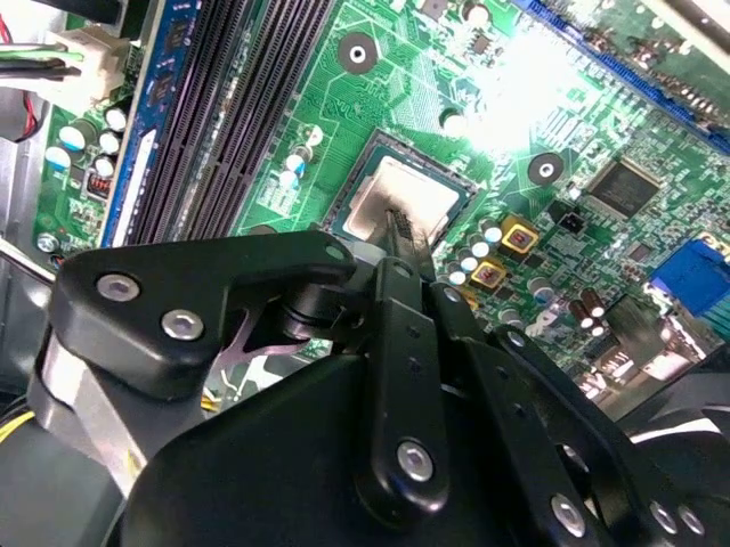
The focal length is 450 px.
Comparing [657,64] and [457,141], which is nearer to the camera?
[657,64]

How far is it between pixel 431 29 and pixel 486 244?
0.075 m

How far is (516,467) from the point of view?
0.073 meters

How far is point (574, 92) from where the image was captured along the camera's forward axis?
142mm

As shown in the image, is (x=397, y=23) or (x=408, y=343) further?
(x=397, y=23)

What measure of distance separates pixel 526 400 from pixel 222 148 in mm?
120

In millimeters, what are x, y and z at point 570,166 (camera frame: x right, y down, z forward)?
(72, -36, 156)

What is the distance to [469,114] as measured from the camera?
0.483 feet

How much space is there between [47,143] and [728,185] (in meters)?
0.238

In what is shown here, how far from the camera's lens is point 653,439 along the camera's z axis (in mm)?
148

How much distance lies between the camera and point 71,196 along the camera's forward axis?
0.542 feet

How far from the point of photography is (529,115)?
0.481 feet

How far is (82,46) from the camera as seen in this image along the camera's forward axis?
0.384ft

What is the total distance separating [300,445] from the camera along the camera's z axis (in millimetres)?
66

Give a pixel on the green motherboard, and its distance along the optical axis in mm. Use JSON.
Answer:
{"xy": [536, 103], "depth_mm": 145}

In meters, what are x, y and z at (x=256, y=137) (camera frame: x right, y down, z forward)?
(-0.035, -0.044, 0.149)

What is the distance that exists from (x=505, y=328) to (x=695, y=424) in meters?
0.077

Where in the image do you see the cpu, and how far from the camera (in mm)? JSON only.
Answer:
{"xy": [419, 188], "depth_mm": 159}

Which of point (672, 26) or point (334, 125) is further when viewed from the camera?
point (334, 125)
